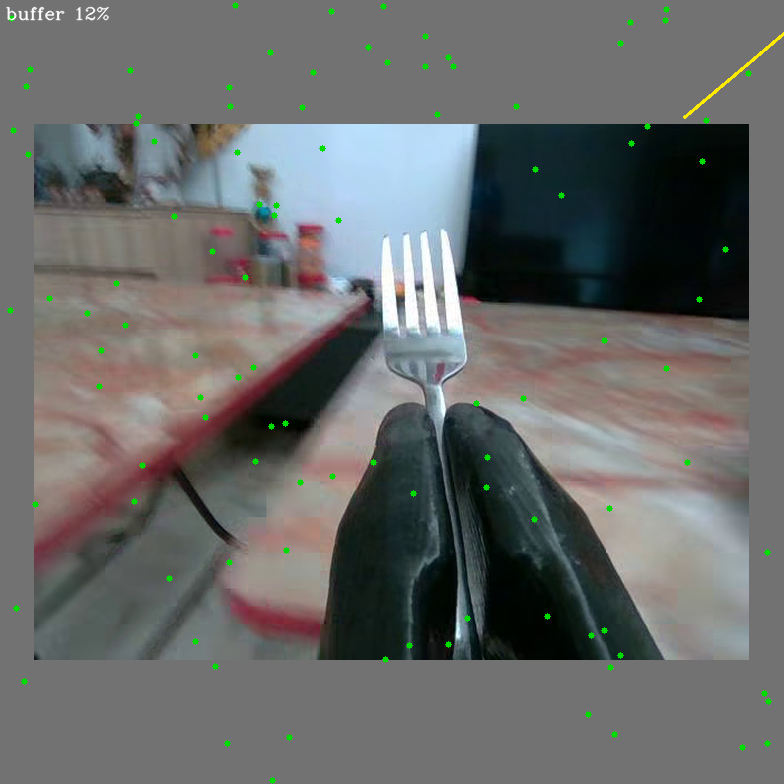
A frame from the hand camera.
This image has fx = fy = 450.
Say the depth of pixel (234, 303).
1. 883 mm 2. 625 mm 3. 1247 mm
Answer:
1
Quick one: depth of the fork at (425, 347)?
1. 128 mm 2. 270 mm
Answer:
1
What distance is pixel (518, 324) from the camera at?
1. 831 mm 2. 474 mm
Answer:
1
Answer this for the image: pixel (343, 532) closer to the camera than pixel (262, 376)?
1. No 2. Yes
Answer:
2
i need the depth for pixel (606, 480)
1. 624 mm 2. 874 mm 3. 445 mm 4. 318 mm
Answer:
4
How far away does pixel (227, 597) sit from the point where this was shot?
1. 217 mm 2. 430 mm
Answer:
1
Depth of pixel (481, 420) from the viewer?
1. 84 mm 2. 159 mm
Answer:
1
